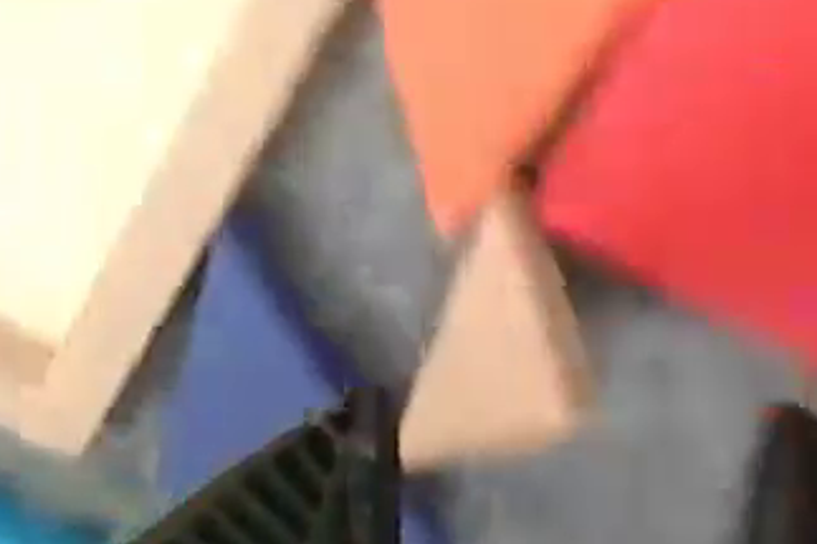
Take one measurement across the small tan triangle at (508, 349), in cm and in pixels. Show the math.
Physical size ≈ 2.3 cm
Opposite edges: (436, 323), (591, 379)
Size in the image = √((591 − 436)² + (379 − 323)²) = 165 px
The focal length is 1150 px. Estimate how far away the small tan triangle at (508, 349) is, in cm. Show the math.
Distance from the camera = focal length × physical size / size in the image = 1150 × 2.3 / 165 = 16.0 cm
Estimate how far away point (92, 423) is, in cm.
17.1
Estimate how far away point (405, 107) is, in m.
0.146
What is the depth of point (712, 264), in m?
0.150
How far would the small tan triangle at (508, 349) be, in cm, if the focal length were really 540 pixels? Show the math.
Distance from the camera = focal length × physical size / size in the image = 540 × 2.3 / 165 = 7.5 cm
